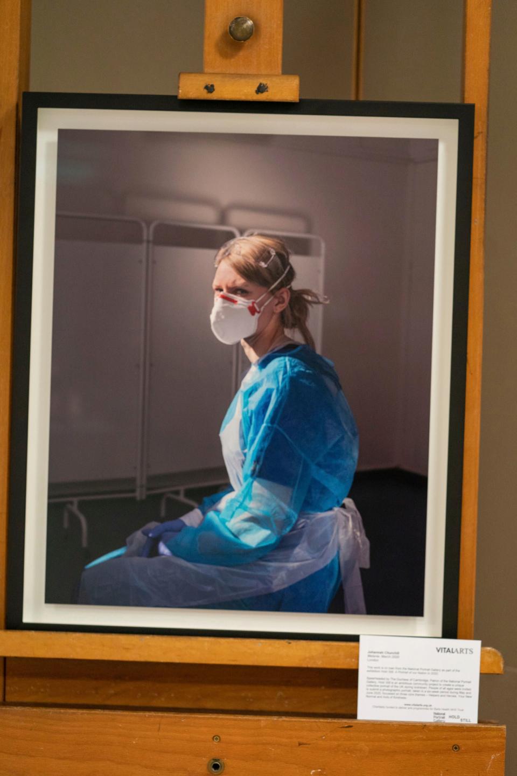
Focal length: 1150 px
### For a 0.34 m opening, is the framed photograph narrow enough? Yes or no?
no

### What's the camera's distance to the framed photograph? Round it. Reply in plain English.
Depth: 1.3 m.

